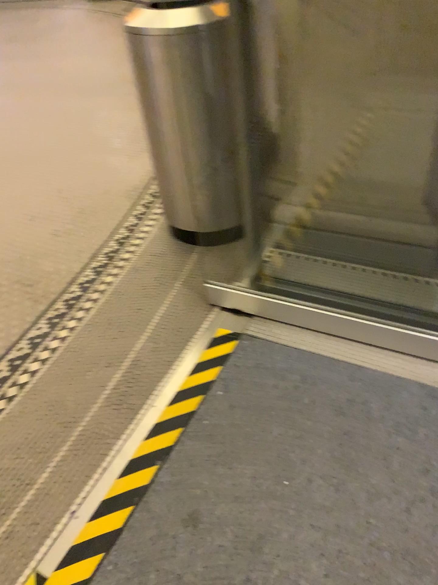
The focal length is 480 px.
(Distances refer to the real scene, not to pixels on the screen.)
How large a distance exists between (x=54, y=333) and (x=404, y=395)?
1385 millimetres

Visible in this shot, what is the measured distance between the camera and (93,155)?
3557mm

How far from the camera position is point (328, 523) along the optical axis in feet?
4.32

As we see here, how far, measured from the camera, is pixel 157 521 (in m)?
1.37

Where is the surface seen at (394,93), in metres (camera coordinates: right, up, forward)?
(0.66, 0.71, 1.79)

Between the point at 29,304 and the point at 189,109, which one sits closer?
the point at 189,109

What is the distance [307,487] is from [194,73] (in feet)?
5.08

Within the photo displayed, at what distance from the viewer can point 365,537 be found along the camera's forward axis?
1.28 meters

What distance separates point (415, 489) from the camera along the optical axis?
1.36 meters

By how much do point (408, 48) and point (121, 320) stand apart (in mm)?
1501

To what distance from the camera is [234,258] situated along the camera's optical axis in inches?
92.4

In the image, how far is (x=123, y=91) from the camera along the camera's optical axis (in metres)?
4.69

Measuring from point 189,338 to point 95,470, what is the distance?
0.63m

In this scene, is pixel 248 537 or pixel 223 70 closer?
pixel 248 537

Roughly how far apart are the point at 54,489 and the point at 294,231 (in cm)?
152

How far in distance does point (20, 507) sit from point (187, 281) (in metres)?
1.14

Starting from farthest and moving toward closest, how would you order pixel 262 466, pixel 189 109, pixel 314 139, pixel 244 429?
pixel 314 139 > pixel 189 109 > pixel 244 429 > pixel 262 466

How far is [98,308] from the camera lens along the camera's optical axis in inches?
84.1

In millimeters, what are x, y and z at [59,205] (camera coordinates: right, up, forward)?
(-979, 496, 2977)

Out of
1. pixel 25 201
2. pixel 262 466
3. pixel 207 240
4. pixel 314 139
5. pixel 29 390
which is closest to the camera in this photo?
pixel 262 466

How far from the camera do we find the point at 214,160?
2133 millimetres

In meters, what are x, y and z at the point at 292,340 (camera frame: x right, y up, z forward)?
(0.28, -0.21, 1.86)

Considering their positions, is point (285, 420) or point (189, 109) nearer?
point (285, 420)
